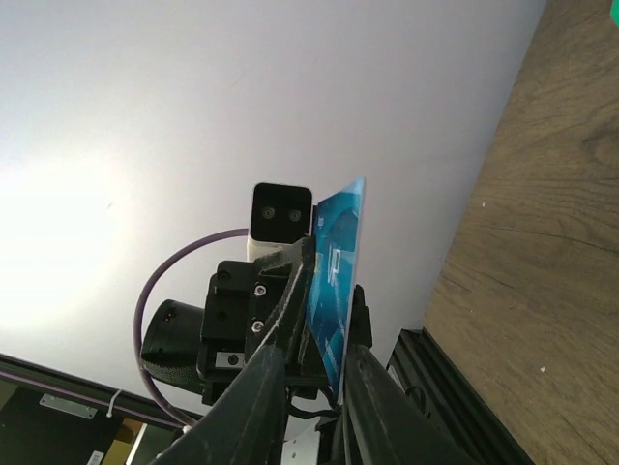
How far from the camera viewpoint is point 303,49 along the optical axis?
61.4cm

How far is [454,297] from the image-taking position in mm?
532

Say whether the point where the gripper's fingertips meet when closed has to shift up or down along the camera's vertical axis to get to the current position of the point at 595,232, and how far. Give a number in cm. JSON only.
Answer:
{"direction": "up", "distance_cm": 3.5}

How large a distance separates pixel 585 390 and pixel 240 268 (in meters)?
0.28

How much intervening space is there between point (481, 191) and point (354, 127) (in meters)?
0.23

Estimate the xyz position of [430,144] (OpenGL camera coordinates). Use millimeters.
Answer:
(209, 148, -638)

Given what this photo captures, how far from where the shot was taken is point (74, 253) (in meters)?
0.66

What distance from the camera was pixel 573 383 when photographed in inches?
11.67

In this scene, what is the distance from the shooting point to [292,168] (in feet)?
2.10

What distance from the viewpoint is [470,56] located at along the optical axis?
618 mm

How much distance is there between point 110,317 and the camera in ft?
2.23

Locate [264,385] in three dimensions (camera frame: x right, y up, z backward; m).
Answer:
(-0.008, -0.030, -0.073)

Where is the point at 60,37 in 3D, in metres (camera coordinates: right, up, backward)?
(-0.396, 0.313, -0.599)

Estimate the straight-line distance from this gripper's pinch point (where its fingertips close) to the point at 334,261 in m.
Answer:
0.04

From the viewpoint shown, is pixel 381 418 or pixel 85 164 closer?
pixel 381 418

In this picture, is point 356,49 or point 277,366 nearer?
point 277,366

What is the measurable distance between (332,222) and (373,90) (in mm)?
554

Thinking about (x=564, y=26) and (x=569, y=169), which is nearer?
(x=569, y=169)

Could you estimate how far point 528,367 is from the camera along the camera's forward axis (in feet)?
1.14

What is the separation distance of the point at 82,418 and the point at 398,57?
3.081 ft

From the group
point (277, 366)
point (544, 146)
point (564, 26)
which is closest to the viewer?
point (277, 366)

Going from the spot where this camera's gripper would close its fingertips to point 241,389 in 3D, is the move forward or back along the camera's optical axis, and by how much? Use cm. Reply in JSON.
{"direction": "back", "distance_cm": 2.6}

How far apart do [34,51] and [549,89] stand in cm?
76.1

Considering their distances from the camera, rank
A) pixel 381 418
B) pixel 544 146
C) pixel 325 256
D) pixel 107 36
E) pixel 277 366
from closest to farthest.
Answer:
pixel 381 418 → pixel 277 366 → pixel 325 256 → pixel 544 146 → pixel 107 36

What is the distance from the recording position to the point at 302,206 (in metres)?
0.26

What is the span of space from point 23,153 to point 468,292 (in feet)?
2.41

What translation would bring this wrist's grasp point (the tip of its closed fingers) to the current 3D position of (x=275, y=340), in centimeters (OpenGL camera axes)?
(-1.7, -1.6, -8.1)
